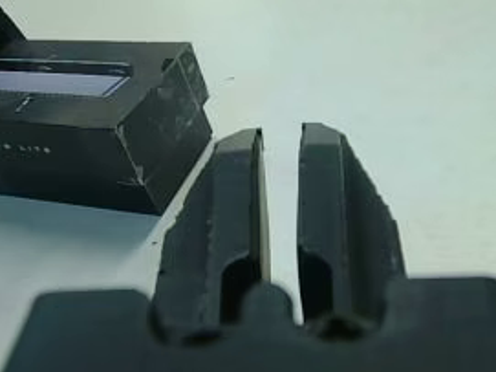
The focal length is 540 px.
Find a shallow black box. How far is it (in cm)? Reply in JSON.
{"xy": [99, 123], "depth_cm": 18.7}
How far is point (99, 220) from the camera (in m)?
0.210
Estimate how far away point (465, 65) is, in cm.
23.5
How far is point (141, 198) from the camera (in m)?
0.202
